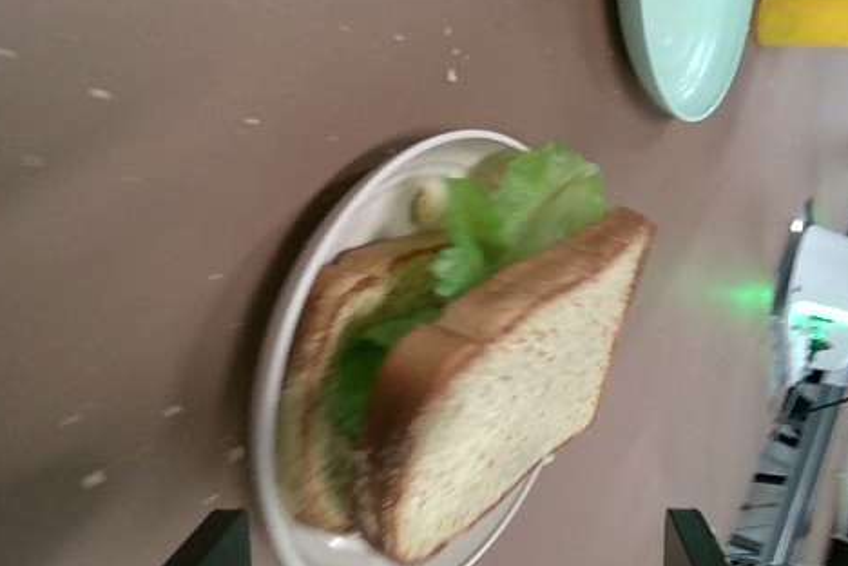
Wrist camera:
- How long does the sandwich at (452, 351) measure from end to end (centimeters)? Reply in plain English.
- Taking its longest dimension, the sandwich at (452, 351) measures about 17.4 cm.
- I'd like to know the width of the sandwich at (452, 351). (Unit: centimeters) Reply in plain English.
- The real-world width of the sandwich at (452, 351) is close to 11.7 cm.
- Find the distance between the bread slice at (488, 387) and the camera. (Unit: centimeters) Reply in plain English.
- The bread slice at (488, 387) lies at roughly 23.5 cm from the camera.
